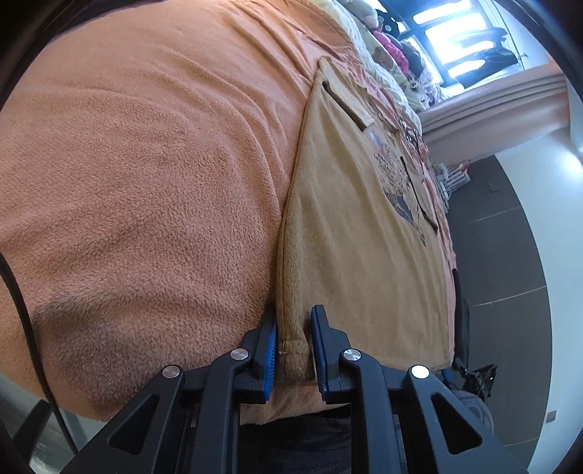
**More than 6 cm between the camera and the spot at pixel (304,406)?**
Yes.

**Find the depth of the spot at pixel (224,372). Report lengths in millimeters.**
Around 64 mm.

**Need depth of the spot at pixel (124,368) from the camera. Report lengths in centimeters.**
Roughly 6.1 cm from the viewpoint.

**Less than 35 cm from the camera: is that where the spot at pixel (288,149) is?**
Yes.

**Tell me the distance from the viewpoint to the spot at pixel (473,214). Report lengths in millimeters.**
Around 1436 mm.

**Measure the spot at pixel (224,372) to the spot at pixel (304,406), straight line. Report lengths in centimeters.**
Approximately 8.0 cm.

